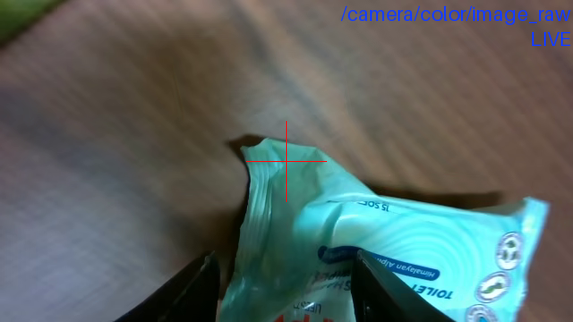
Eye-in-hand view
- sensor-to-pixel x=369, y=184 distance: 12.0 centimeters
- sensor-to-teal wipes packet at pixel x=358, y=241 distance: 9.9 centimeters
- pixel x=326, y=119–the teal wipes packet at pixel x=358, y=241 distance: 4.6 centimeters
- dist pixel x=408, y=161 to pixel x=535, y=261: 10.2 centimeters
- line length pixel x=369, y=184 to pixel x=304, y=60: 5.6 centimeters
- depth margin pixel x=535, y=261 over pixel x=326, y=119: 4.3 centimeters
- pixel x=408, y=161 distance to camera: 12.3 centimeters
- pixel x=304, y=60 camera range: 10.5 centimeters
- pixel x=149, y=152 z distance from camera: 9.7 centimeters
